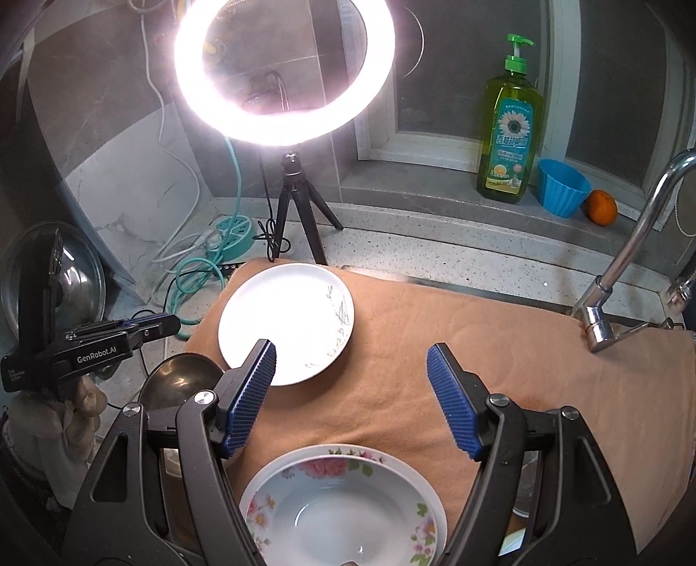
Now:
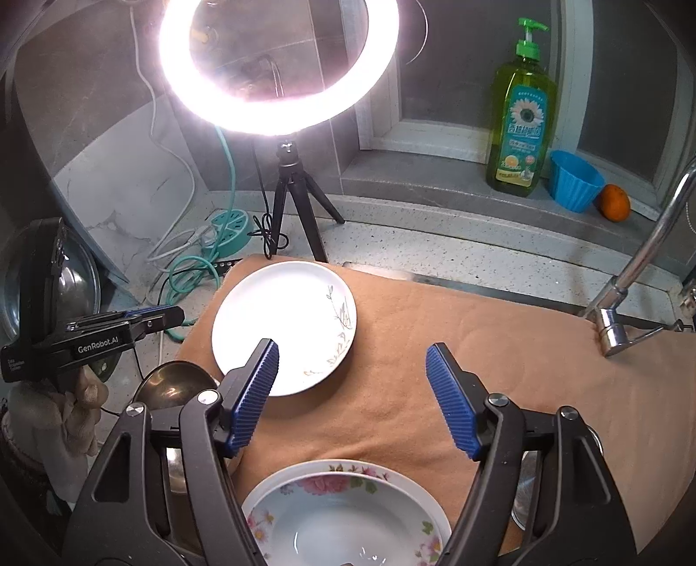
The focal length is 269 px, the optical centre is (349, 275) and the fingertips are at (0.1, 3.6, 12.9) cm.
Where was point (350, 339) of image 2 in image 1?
[348, 334]
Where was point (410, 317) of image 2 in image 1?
[404, 315]
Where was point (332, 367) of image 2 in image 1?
[331, 360]
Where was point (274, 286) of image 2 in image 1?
[276, 286]
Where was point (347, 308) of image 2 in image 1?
[345, 306]
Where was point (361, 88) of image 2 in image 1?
[360, 103]
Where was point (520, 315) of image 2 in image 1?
[509, 314]
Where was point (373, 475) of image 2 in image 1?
[370, 458]
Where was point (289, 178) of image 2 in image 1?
[293, 186]
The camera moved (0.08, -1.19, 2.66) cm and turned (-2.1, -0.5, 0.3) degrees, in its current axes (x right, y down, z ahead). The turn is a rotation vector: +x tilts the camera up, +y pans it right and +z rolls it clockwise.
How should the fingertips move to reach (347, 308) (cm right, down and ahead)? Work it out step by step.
Match in image 1: (345, 306)
Lens distortion: small
With the camera's turn undone = (345, 306) rotated by (2.1, 0.5, -0.3) degrees = (347, 296)
Disparity in y = 296 - 308 = -12 px
Pixels from centre = 296 - 275 = 21 px
Depth = (focal length · move down - pixels from centre · move ahead) / disparity = (269 · (-1.19) - 21 · 2.66) / (-12) = (-320.11 - 55.86) / (-12) = -375.97 / (-12) = 31.3 cm
Right of the camera = (x - centre x) · depth / focal length = (347 - 349) · 31.3 / 269 = -0.2 cm
Down from the camera = (y - centre y) · depth / focal length = (308 - 275) · 31.3 / 269 = 3.8 cm
Offset = (right, down, depth) - fingertips = (-0.2, 3.8, 31.3) - (0.1, 3.6, 12.9) = (-0.3, 0.2, 18.4) cm
If I closed now, would that point be between the fingertips? no
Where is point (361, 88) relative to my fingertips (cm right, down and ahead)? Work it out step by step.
Match in image 1: (360, 103)
Lens distortion: too large to triangulate
Depth by eye ≈ 24.2 cm
Right of the camera ≈ 1.3 cm
Down from the camera ≈ -20.5 cm
Offset = (right, down, depth) - fingertips = (1.3, -20.5, 24.2) - (0.1, 3.6, 12.9) = (1.2, -24.1, 11.3) cm
If I closed now, would that point be between the fingertips? no
